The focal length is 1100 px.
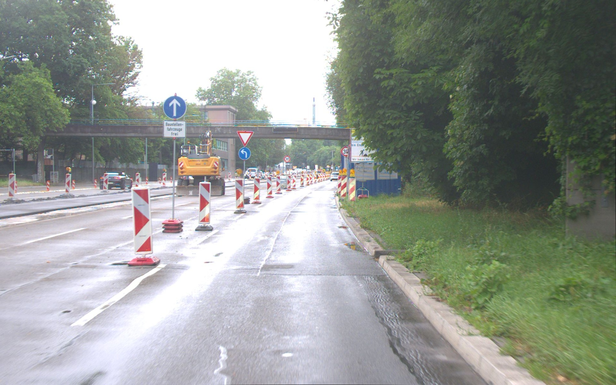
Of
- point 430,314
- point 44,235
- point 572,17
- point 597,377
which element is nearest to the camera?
point 597,377

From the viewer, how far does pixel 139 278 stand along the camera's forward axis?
15261mm

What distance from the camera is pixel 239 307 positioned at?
12234 millimetres

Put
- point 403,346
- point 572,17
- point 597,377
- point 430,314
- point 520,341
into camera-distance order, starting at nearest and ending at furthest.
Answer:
point 597,377
point 520,341
point 403,346
point 430,314
point 572,17

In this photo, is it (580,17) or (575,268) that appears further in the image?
(580,17)

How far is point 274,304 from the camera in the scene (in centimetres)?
1239

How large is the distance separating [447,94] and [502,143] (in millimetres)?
3750

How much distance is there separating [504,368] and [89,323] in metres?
4.65

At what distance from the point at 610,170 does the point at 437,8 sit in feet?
13.3

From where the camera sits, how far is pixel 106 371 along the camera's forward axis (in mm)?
8326

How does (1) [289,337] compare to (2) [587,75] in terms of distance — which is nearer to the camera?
(1) [289,337]

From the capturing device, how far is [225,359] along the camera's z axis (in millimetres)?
8901

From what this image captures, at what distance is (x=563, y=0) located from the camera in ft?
46.7

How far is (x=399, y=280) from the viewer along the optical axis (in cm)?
1540

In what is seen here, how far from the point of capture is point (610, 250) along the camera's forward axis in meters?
14.1

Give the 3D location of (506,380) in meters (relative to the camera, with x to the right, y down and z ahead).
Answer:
(1.38, 1.31, 7.54)

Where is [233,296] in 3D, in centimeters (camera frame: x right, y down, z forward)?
(-88, 129, 1323)

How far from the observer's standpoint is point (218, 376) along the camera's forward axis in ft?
26.9

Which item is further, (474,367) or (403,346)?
(403,346)

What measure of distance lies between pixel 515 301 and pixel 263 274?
23.0ft

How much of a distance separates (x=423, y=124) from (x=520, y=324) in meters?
19.2

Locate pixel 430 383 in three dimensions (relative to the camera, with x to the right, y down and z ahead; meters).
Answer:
(0.91, 1.42, 8.03)

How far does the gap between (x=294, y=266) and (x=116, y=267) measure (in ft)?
9.15
